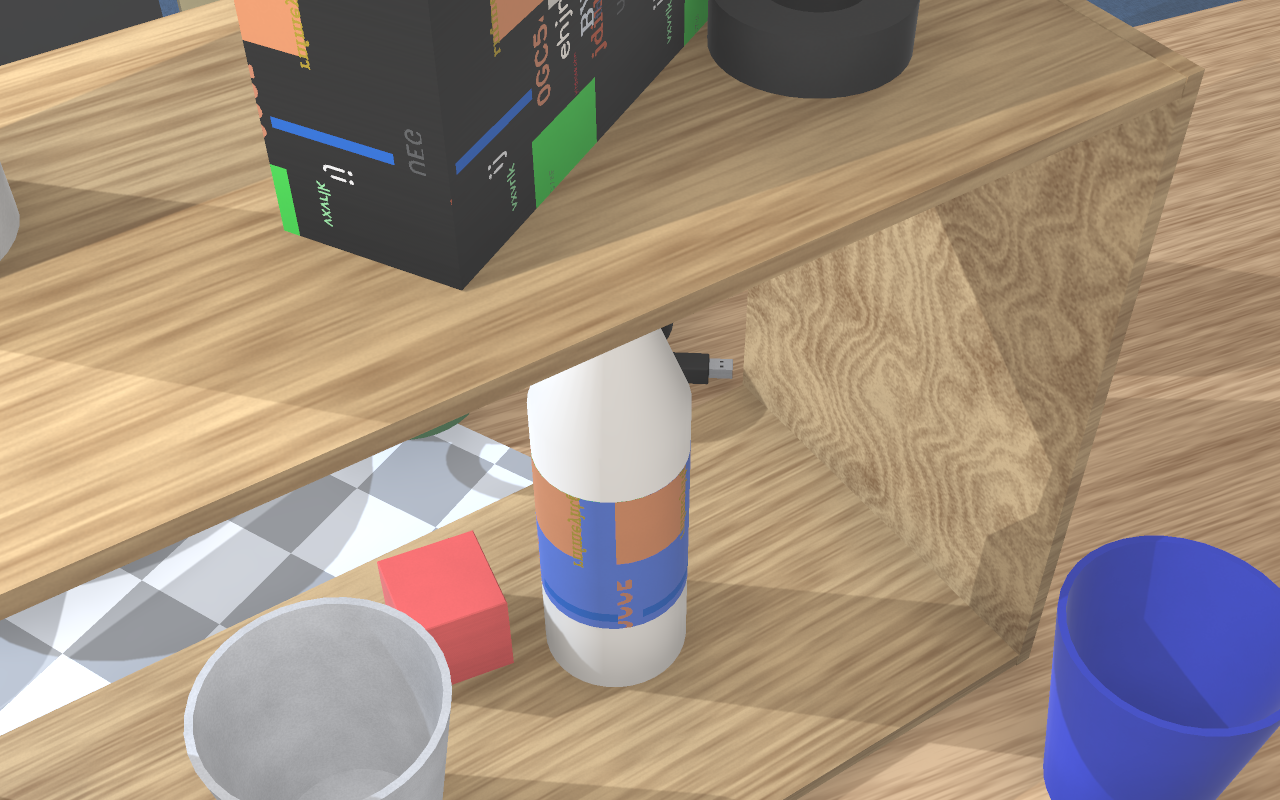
Q: Camera-to-cube at (453, 602) range?
[A] 59.5 cm [B] 33.0 cm
A: A
Q: Need the closer of the point at (244, 287) and the bottle at (614, 510) to the camera.
[A] the bottle at (614, 510) [B] the point at (244, 287)
A: B
Q: The point at (417, 98) is it farther from camera than the point at (581, 373)?
[A] Yes [B] No
A: B
Q: How far from the bottle at (614, 510) is the cube at (453, 602)?
[A] 9.6 cm [B] 5.2 cm
A: A
